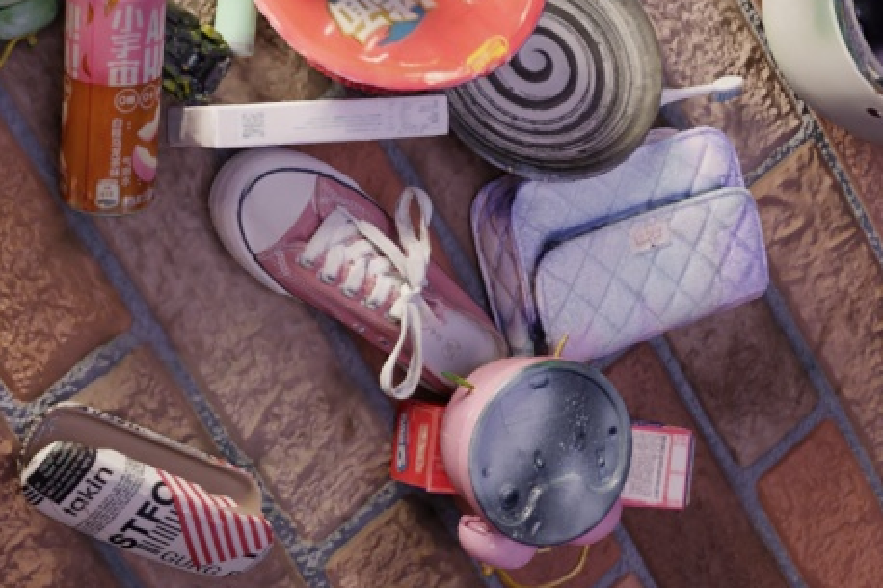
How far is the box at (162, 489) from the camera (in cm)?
108.2
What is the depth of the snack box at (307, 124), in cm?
109.8
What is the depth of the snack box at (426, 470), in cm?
118.9
